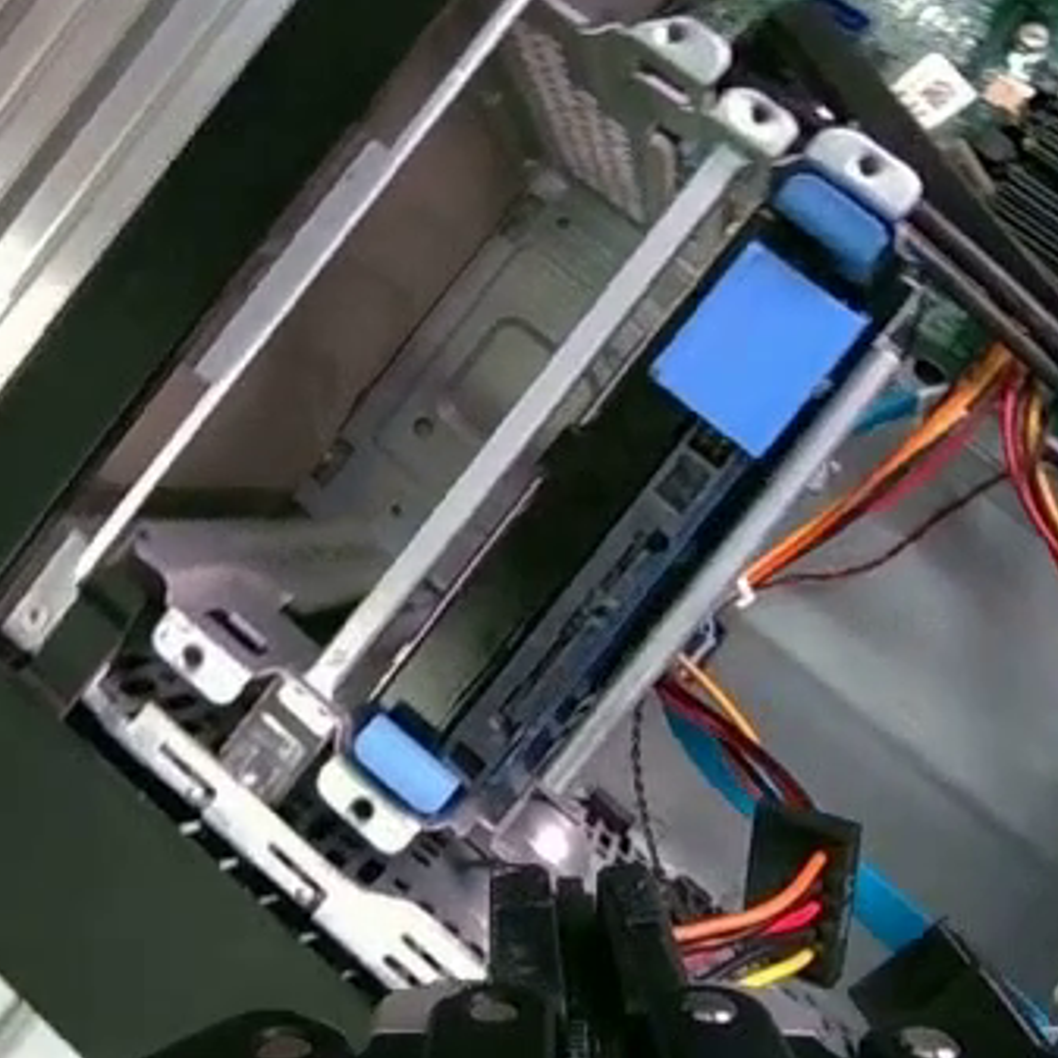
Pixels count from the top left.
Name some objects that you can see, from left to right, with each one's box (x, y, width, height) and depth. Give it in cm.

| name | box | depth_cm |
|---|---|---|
| blue flat cable | [666, 713, 392, 326] | 20.8 |
| black cable | [697, 929, 116, 54] | 17.4 |
| orange wire bundle | [741, 348, 270, 242] | 26.3 |

